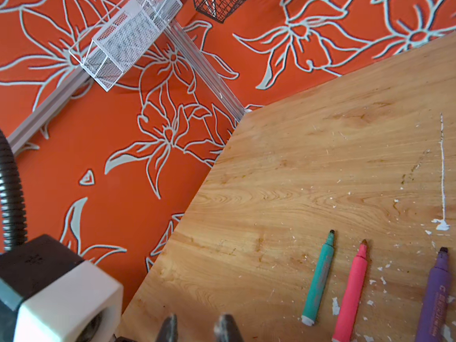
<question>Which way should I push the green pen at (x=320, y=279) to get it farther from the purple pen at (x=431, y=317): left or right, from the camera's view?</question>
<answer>Left.</answer>
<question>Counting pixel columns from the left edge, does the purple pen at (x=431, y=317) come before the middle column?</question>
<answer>No.</answer>
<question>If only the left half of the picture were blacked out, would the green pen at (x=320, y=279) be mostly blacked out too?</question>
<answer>No.</answer>
